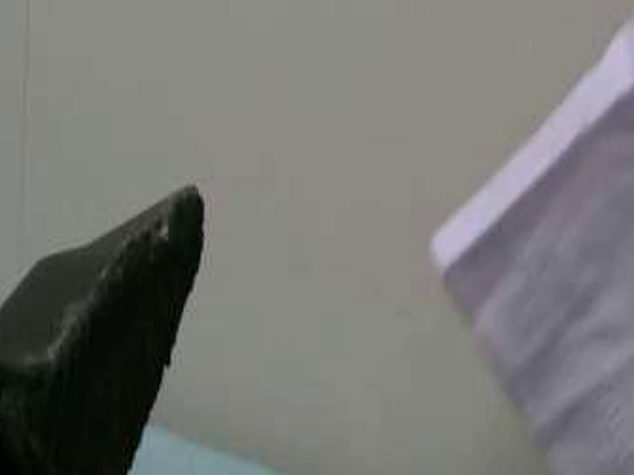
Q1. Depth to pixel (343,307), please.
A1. 64.3 centimetres

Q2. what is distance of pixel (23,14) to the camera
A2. 65.1 centimetres

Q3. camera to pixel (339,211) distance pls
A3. 61.7 centimetres

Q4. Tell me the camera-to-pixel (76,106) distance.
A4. 66.3 centimetres

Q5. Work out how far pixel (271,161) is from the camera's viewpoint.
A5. 62.3 centimetres

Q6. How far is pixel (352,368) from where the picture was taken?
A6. 65.8 centimetres

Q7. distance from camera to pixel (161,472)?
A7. 68.9 centimetres

